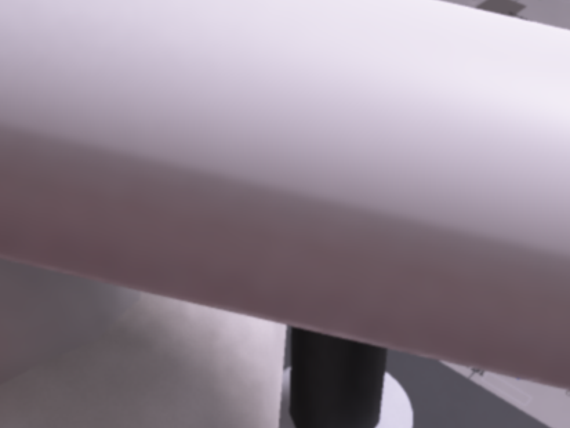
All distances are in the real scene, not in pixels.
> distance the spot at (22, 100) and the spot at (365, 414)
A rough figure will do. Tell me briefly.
Around 33 cm, point to point.
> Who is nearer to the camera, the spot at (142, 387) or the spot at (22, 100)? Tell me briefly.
The spot at (22, 100) is closer to the camera.
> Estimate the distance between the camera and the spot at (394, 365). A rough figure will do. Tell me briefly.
Somewhere near 61 cm.
